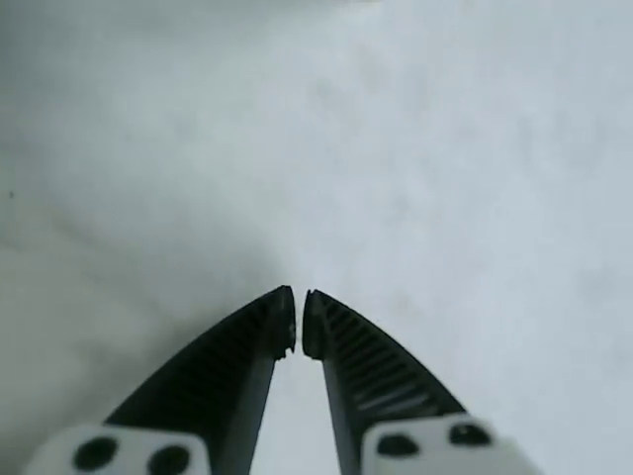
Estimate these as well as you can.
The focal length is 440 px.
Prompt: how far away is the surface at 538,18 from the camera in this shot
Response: 18.4 cm

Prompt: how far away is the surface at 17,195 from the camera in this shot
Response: 13.2 cm

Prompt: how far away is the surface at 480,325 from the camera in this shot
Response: 17.1 cm

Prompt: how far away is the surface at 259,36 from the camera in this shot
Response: 15.1 cm

